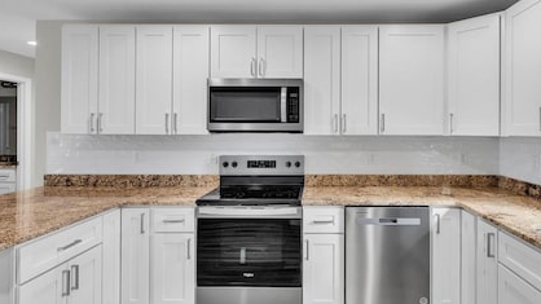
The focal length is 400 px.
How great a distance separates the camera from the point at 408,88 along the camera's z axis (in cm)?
304

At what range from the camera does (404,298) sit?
9.15 feet

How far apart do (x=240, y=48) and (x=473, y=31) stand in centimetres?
175

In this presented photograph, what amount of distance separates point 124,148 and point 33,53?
267 centimetres

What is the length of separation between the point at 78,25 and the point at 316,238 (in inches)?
97.4

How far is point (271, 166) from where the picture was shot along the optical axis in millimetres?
3467

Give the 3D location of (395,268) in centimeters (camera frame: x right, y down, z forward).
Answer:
(87, 81, 278)

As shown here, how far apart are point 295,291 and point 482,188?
179 cm

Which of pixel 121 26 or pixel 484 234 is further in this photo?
pixel 121 26

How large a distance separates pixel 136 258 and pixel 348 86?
1.98 metres

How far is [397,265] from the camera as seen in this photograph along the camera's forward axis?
2772mm

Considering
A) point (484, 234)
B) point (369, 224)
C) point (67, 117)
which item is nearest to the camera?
point (484, 234)

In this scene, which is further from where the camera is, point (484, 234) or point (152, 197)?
point (152, 197)

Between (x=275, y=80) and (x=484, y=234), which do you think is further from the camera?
(x=275, y=80)

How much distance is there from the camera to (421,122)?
3038 millimetres

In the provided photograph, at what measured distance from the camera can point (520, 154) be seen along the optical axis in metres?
2.94

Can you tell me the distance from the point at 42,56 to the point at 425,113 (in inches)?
126

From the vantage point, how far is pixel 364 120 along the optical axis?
310 centimetres

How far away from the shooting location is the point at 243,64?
3158mm

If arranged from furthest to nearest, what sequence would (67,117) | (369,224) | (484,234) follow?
(67,117) → (369,224) → (484,234)

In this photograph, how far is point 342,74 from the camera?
309cm

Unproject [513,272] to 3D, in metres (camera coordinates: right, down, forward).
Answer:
(1.24, 0.61, 1.97)

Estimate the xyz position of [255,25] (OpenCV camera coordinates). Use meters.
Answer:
(-0.11, -1.00, 3.15)
